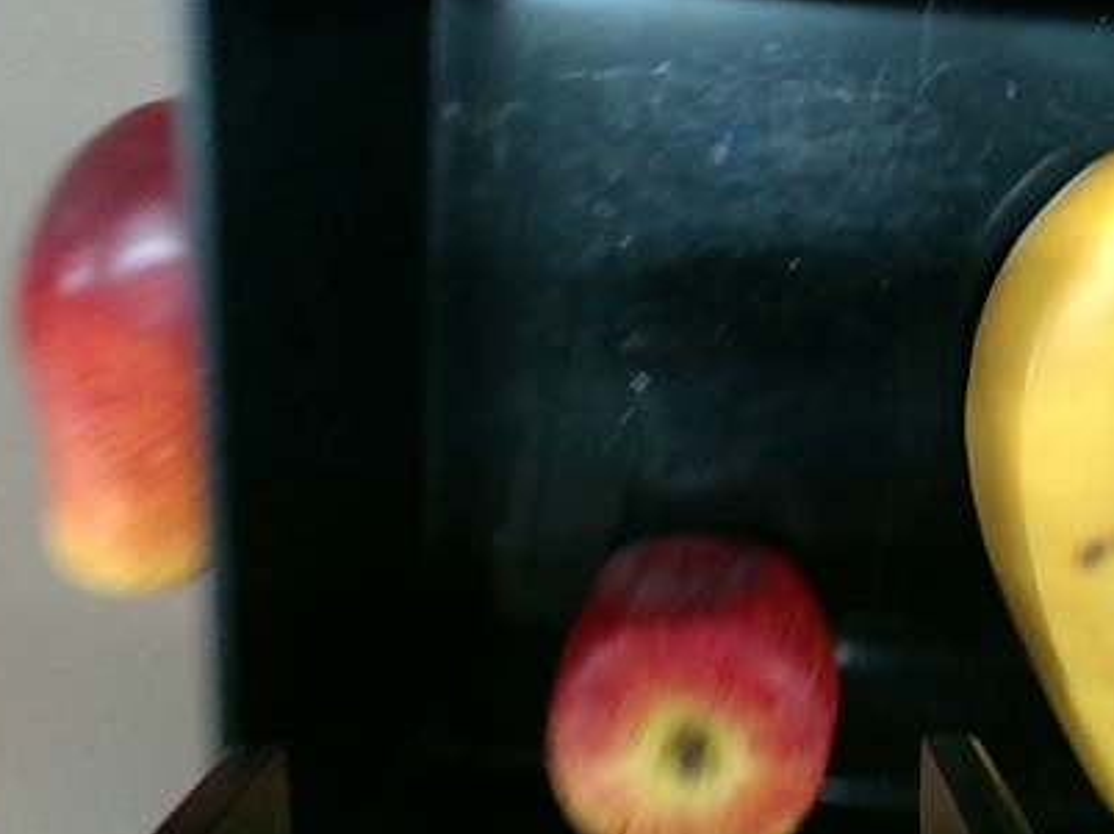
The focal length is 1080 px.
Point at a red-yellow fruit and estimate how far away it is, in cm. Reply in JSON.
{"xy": [117, 350], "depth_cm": 22.1}
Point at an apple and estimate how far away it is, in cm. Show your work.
Location: (694, 705)
Opposite edges: (556, 680), (833, 736)
Span in the image = √((833 − 556)² + (736 − 680)²) = 283 px
Physical span ≈ 6.1 cm
Distance from the camera = focal length × physical span ÷ span in the image = 1080 × 6.1 ÷ 283 = 23.3 cm
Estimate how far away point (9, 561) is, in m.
0.30
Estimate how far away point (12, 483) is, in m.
0.29
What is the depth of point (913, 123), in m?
0.25
